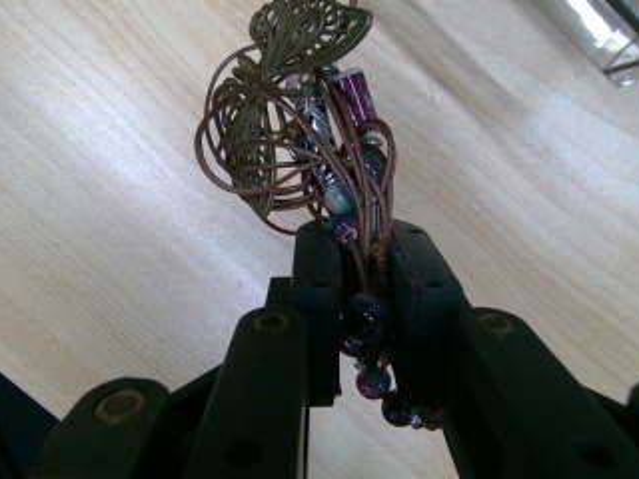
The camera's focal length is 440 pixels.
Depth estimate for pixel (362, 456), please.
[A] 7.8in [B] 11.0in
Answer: [A] 7.8in
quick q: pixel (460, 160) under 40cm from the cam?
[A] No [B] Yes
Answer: [B] Yes
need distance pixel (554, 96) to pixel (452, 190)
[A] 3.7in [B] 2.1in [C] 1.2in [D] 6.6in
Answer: [B] 2.1in
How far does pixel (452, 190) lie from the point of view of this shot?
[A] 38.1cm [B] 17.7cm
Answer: [B] 17.7cm
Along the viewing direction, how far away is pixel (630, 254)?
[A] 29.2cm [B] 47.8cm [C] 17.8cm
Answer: [C] 17.8cm
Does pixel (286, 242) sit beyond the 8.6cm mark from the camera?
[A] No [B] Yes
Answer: [B] Yes
